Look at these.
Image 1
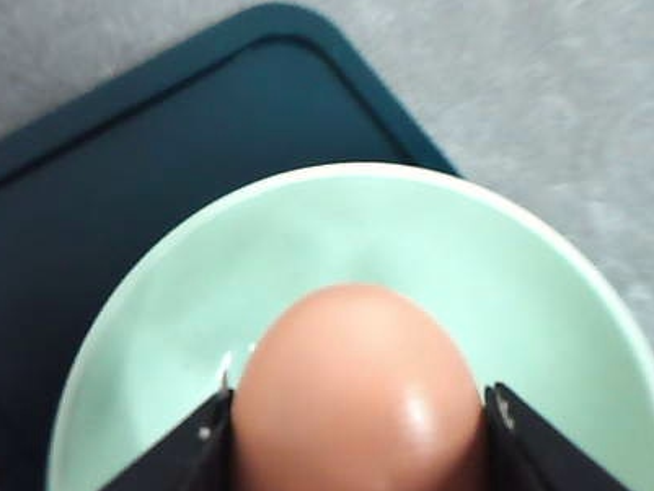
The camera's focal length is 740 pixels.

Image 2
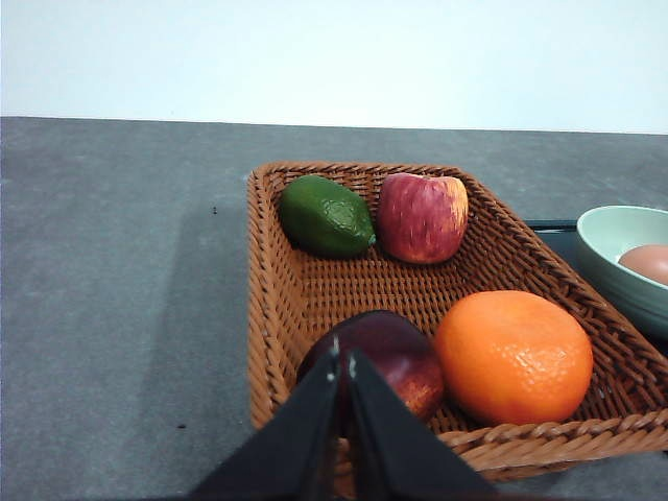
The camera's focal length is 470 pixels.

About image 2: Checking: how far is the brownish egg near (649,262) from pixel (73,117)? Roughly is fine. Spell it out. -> Six hundred ninety-one millimetres.
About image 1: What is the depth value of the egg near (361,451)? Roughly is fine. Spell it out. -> One hundred four millimetres.
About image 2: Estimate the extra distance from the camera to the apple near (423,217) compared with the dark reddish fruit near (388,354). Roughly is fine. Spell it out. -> One hundred thirty-four millimetres.
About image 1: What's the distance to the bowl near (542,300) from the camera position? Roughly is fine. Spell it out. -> One hundred ninety-two millimetres.
